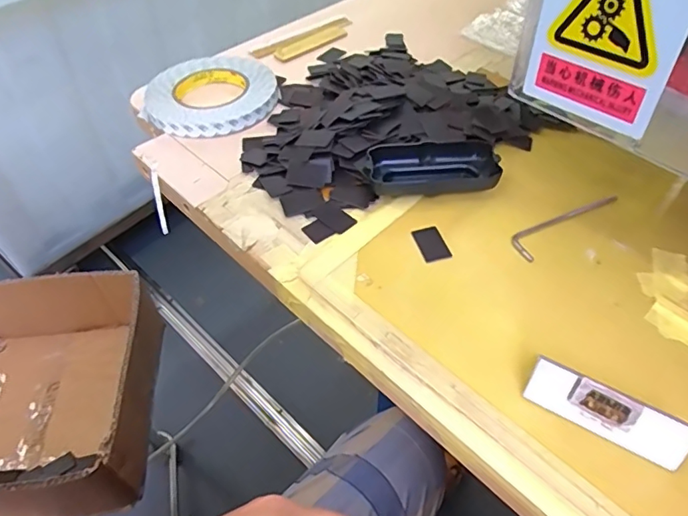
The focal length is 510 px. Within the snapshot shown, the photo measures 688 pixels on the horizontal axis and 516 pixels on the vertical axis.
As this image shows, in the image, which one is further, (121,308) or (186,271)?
(186,271)

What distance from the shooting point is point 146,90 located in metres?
0.58

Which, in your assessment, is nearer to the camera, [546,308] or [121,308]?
[546,308]

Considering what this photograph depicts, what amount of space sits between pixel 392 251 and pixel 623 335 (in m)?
0.18

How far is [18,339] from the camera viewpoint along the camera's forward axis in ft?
2.37

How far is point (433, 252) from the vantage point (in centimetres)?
41.1

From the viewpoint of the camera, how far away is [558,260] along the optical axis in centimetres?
40.4

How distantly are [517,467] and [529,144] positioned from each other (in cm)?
31.6

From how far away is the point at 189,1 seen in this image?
3.929ft

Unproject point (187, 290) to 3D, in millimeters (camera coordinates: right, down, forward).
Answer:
(-431, 91, 1413)

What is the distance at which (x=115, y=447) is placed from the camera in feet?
1.67

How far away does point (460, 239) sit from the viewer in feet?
1.37

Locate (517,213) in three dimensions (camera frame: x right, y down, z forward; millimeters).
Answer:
(147, -37, 435)

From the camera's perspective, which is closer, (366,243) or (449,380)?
(449,380)

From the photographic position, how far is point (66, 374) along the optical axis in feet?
2.25

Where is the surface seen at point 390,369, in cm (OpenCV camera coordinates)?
(3.2, 7.7, 35.4)

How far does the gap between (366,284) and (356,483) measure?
223 mm

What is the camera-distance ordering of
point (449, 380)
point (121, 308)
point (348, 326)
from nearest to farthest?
point (449, 380), point (348, 326), point (121, 308)

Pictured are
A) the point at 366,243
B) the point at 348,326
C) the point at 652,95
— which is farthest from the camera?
the point at 366,243

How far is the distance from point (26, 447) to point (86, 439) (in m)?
0.08

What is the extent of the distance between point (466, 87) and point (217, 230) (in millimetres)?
326

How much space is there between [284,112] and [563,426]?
16.13 inches

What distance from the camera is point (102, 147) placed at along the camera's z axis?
1247mm
